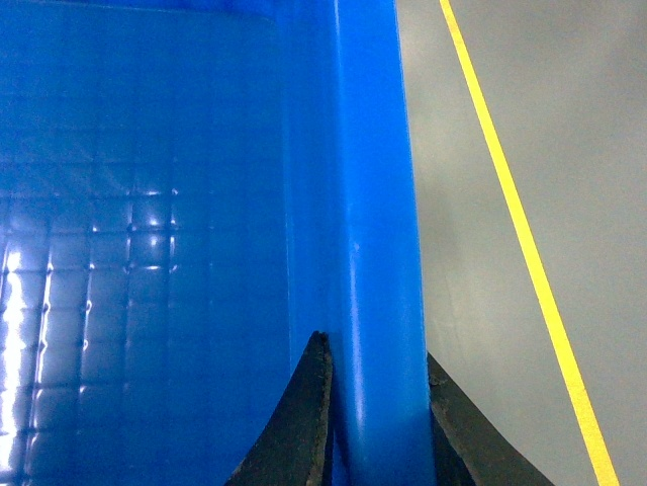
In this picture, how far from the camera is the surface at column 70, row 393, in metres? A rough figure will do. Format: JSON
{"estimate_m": 0.21}
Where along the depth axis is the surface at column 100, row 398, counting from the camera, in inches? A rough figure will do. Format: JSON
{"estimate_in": 8}
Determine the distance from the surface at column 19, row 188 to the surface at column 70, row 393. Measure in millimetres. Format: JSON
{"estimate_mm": 117}
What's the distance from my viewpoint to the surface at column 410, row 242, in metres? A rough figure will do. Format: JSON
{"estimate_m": 0.08}
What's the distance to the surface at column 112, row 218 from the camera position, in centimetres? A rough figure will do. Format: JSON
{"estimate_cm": 22}
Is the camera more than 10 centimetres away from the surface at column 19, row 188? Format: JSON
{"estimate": true}
